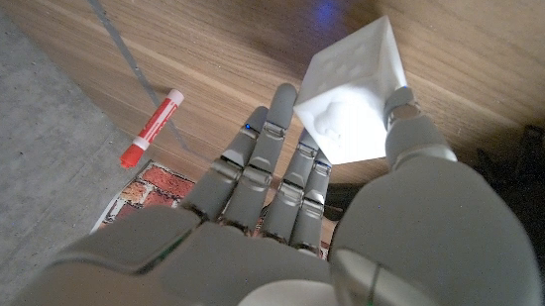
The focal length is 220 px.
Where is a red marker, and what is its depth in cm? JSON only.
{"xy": [131, 156], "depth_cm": 27.5}
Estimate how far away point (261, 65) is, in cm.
21.8
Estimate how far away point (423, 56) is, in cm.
15.4
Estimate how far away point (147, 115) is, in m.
0.44
